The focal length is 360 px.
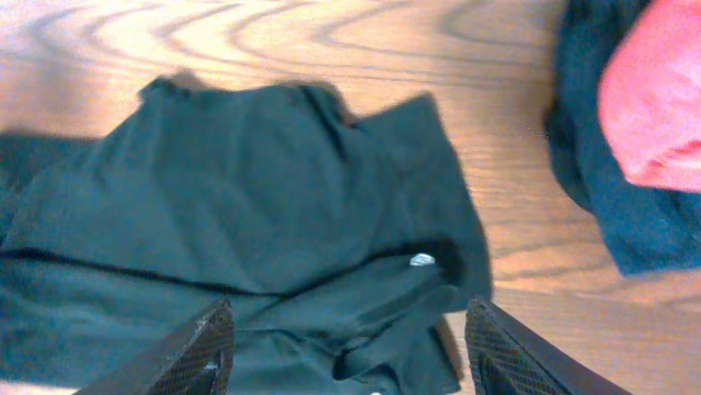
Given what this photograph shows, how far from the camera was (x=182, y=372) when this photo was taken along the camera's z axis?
0.066m

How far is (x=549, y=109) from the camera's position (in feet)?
1.103

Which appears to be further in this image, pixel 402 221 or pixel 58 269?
pixel 58 269

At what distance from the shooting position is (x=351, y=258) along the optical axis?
341 millimetres

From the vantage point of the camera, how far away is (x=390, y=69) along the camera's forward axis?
14.60 inches

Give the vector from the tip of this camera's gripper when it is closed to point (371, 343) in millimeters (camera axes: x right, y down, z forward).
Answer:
(22, 95, 216)

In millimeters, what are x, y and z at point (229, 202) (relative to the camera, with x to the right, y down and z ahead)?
(-124, 7, 376)

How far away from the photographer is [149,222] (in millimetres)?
388

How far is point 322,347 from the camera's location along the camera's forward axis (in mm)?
319

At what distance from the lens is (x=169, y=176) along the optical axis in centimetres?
38.5

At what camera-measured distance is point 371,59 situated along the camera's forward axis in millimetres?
376

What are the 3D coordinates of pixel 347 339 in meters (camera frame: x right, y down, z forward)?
(0.001, 0.129, 0.320)

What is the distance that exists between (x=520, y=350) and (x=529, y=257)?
286 mm

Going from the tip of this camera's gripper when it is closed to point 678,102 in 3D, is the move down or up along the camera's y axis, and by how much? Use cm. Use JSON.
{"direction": "up", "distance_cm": 9.2}

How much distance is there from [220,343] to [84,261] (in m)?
0.414

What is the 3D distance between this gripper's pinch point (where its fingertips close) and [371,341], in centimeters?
23.7

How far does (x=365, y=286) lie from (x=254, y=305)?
0.115 meters

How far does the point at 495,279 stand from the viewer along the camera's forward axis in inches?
12.74

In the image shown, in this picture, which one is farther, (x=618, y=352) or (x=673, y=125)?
(x=618, y=352)

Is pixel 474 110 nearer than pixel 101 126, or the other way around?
pixel 474 110

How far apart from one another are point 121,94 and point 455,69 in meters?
0.391

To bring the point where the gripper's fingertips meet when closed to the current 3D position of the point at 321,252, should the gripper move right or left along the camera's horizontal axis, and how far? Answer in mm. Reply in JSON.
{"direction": "left", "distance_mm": 25}

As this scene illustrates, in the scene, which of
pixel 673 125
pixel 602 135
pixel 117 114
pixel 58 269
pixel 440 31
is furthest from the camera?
pixel 117 114

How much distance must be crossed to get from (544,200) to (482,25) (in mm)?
185

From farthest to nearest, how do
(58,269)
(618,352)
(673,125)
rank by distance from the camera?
(58,269), (618,352), (673,125)

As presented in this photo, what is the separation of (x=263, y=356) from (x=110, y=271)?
20.0cm

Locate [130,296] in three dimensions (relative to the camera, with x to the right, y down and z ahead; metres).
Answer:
(-0.231, 0.108, 0.376)
